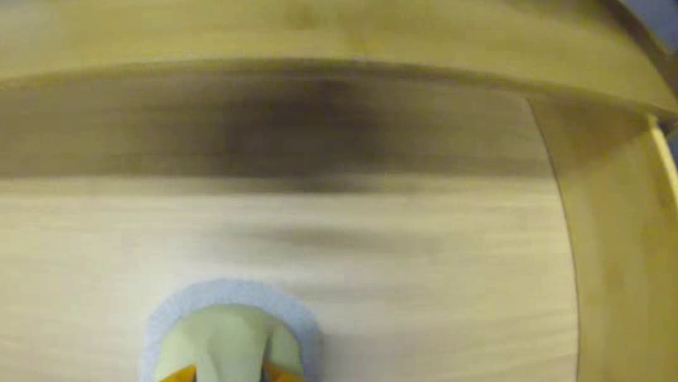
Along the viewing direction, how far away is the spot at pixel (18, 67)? Looks like 11.3 centimeters.
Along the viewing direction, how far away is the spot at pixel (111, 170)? Looks like 23.5 centimeters.
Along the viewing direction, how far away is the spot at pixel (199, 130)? Looks like 26.0 centimeters.
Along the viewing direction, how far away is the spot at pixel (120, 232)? Looks like 21.8 centimeters.
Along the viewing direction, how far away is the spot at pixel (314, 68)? Looks like 13.6 centimeters.
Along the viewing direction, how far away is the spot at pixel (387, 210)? Looks like 25.7 centimeters.
